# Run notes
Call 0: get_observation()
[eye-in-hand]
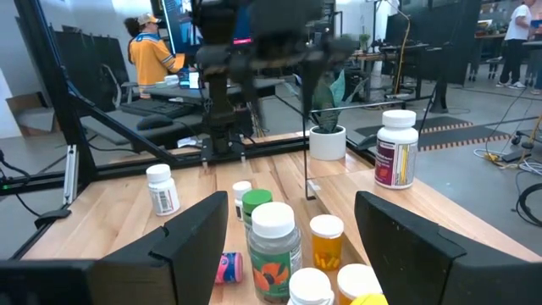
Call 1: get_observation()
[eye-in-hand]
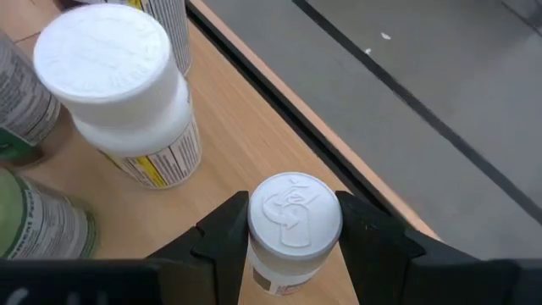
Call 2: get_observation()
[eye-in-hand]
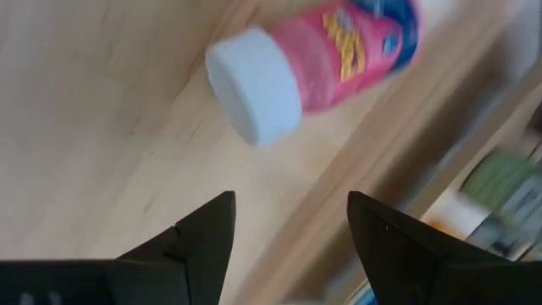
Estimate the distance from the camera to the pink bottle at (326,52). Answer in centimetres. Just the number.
8

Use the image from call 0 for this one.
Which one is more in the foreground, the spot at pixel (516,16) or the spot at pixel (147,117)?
spot at pixel (147,117)

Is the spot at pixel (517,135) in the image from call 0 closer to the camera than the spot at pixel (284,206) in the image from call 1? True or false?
False

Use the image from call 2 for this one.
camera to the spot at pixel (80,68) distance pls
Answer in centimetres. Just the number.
9

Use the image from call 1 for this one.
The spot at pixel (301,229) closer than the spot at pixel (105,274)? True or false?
False

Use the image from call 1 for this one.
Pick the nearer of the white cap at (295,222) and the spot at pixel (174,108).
white cap at (295,222)

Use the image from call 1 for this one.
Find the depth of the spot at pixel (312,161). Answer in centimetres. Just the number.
19

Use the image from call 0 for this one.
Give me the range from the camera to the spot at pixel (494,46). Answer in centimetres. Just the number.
428

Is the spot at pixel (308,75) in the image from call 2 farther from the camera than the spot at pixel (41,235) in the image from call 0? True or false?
False

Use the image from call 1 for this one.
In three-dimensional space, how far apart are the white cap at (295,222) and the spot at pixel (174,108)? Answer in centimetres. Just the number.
7

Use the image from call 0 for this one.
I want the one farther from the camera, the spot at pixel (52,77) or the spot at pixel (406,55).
spot at pixel (406,55)

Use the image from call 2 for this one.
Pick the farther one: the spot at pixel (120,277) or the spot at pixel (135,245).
spot at pixel (135,245)

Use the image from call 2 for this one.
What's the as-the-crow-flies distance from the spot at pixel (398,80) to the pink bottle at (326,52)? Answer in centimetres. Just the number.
11

